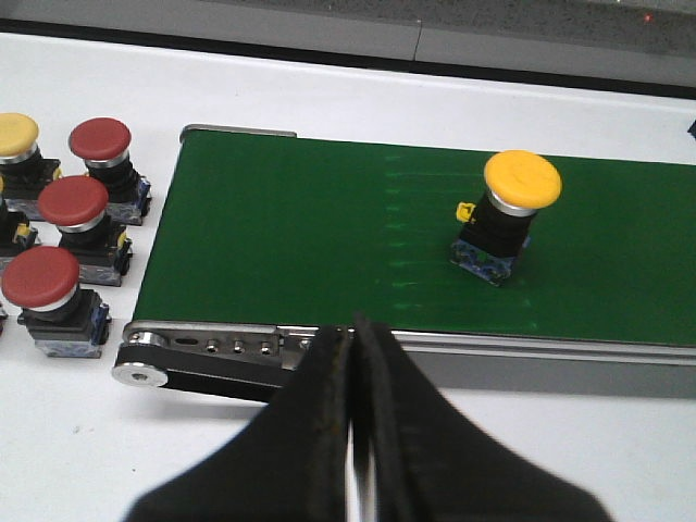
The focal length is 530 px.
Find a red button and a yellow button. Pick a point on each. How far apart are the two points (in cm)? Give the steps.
Red button: at (100, 138), depth ≈ 34.9 cm
Yellow button: at (520, 176), depth ≈ 26.9 cm
Difference in the image plane ≈ 25.0 cm
Depth difference = 34.9 − 26.9 = 8.0 cm
Distance = √(difference in the image plane² + depth difference²) = √(25.0² + 8.0²) = 26.2 cm
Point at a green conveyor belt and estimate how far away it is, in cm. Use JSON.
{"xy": [284, 231], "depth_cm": 32.7}
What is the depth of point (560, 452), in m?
0.327
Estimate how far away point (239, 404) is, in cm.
33.0
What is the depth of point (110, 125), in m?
0.358
